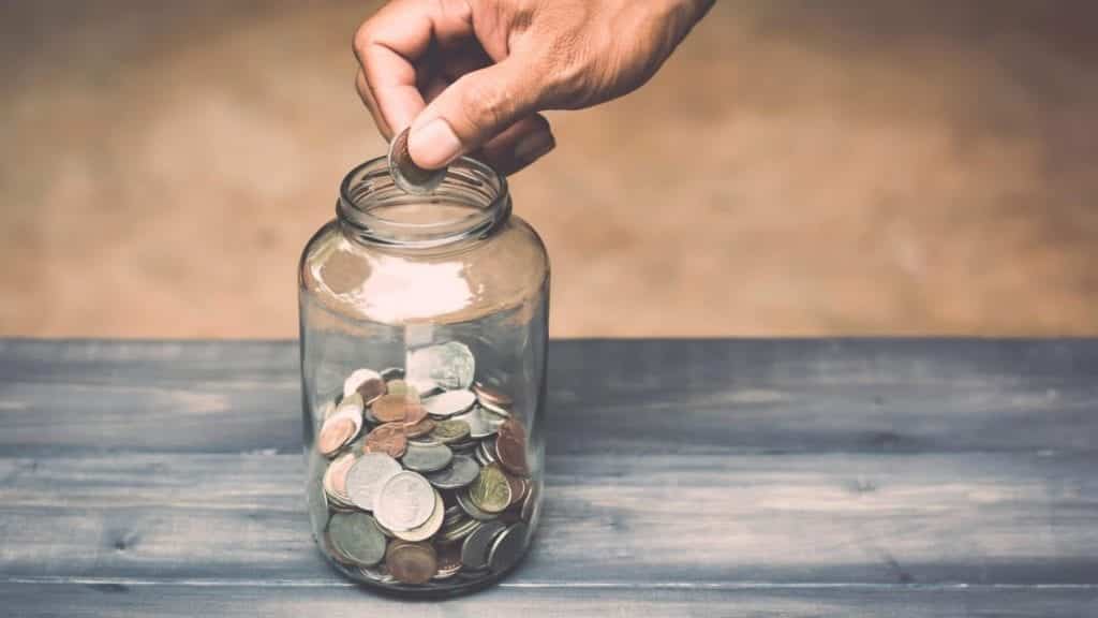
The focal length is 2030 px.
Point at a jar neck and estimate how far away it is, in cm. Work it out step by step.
Position in the image: (421, 215)
Opposite edges: (336, 210), (509, 204)
Size in the image = sqrt((509 - 336)**2 + (210 - 204)**2) = 173 px
True size ~ 6.9 cm
Distance from the camera = focal length * true size / size in the image = 2030 * 6.9 / 173 = 81.0 cm
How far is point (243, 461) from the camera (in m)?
0.88
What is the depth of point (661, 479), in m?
0.88
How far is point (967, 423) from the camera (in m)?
0.91
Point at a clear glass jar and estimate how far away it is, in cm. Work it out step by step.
Position in the image: (424, 380)
Opposite edges: (424, 593), (457, 162)
Size in the image = sqrt((457 - 424)**2 + (593 - 162)**2) = 432 px
True size ~ 17.2 cm
Distance from the camera = focal length * true size / size in the image = 2030 * 17.2 / 432 = 80.8 cm
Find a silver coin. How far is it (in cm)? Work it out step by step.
Position in the image: (443, 365)
Opposite edges: (406, 362), (475, 367)
Size in the image = sqrt((475 - 406)**2 + (367 - 362)**2) = 69 px
True size ~ 2.8 cm
Distance from the camera = focal length * true size / size in the image = 2030 * 2.8 / 69 = 82.4 cm
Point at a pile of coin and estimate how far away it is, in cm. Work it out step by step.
Position in the image: (424, 472)
Opposite edges: (415, 351), (430, 584)
Size in the image = sqrt((430 - 415)**2 + (584 - 351)**2) = 233 px
True size ~ 9.1 cm
Distance from the camera = focal length * true size / size in the image = 2030 * 9.1 / 233 = 79.3 cm
